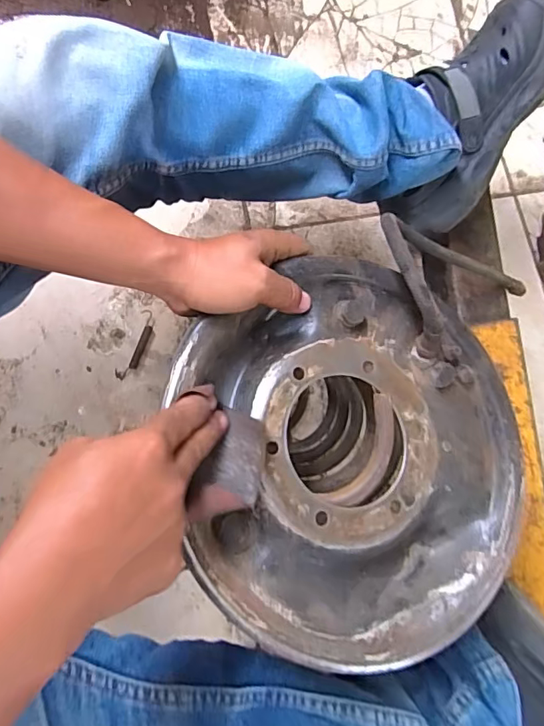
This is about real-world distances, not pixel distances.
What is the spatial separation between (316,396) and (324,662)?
363mm

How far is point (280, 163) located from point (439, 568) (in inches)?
13.25

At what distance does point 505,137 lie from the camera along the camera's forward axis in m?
0.480

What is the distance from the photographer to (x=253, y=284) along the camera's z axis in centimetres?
34.3

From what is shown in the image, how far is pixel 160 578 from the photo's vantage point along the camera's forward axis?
0.285 meters

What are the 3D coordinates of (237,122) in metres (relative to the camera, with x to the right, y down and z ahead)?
(-0.032, -0.214, 0.396)

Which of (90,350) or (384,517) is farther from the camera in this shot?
(90,350)

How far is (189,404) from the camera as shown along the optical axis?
339 mm

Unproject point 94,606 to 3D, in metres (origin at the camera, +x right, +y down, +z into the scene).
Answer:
(-0.085, 0.103, 0.248)

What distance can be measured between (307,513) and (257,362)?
0.108 metres

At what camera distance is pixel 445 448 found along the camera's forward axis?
42.2cm

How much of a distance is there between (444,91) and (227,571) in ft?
1.463

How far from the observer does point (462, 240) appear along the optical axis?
1.896ft

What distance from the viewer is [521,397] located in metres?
0.571

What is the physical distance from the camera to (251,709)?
1.425 ft

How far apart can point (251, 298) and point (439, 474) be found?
0.633 ft

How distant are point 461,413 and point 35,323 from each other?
0.504 metres

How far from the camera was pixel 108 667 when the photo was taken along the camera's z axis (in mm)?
394

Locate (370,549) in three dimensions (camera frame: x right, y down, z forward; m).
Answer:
(0.060, 0.117, 0.402)

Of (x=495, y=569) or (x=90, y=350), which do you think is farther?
(x=90, y=350)
